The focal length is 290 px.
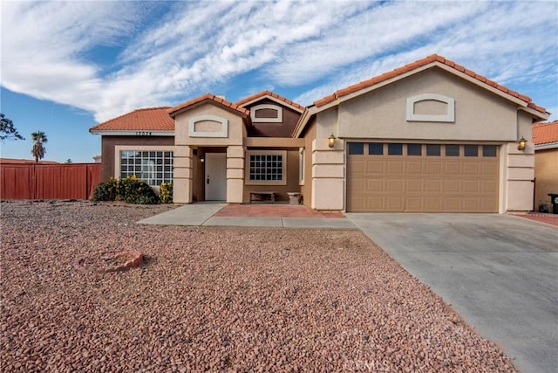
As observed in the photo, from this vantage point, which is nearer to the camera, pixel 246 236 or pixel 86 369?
pixel 86 369

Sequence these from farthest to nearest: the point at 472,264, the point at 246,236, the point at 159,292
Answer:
1. the point at 246,236
2. the point at 472,264
3. the point at 159,292

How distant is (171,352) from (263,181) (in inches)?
478

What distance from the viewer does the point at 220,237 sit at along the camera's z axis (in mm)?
6195

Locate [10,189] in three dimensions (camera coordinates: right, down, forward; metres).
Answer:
(-14.23, 0.18, 15.15)

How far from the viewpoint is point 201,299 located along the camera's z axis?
3238mm

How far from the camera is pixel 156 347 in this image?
2350 millimetres

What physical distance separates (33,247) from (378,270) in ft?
19.0

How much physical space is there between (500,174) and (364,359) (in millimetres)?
10768

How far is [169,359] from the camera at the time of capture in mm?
2201

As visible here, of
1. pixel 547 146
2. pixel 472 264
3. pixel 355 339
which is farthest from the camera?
pixel 547 146

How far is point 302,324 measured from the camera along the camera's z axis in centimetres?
277

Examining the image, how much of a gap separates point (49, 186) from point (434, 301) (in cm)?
1828

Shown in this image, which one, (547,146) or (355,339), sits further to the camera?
(547,146)

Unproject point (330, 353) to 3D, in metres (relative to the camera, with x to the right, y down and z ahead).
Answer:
(0.43, 1.37, 2.35)

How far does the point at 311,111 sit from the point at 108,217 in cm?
724

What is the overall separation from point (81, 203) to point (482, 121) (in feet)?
52.9

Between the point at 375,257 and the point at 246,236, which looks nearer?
the point at 375,257

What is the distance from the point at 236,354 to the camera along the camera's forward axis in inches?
90.4

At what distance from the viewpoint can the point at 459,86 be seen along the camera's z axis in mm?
9906

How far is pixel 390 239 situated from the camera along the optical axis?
6215 millimetres

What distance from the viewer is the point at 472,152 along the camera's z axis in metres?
10.1

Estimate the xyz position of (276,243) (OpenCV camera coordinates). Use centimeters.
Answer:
(-4, 115, 580)
